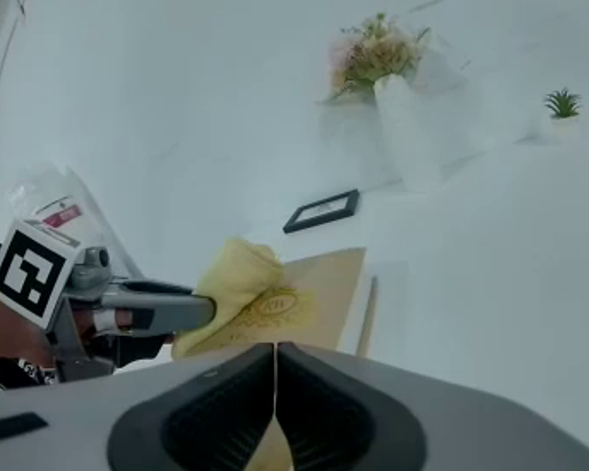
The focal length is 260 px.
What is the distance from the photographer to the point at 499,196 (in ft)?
1.014

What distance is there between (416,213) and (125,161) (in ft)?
2.922

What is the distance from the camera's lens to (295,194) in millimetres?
630

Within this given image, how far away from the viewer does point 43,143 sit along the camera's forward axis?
2.992 ft

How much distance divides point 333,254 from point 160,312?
0.181 meters

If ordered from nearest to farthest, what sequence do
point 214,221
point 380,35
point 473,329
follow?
point 473,329 < point 380,35 < point 214,221

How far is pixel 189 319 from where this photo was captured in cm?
21.6

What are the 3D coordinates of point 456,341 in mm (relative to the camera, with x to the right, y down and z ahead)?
(126, 84, 179)

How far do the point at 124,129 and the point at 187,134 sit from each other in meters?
0.281

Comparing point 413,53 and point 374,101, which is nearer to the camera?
point 413,53

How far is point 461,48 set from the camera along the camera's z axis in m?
0.372

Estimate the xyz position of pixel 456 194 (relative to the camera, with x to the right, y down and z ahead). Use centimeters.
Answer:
(25.6, -6.1, 37.2)

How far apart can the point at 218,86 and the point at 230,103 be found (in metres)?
0.054

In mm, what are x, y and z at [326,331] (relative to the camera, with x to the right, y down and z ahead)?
(24, 73, 192)

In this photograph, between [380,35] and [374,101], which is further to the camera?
[374,101]

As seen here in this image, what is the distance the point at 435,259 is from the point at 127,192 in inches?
38.29

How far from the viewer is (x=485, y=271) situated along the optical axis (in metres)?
0.221

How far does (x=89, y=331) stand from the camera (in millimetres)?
172

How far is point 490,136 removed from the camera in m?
0.430

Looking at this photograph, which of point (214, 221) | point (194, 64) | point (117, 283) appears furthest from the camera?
point (214, 221)

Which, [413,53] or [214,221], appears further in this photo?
[214,221]

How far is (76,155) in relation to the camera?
2.792 ft

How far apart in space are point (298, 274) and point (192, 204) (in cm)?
59.3
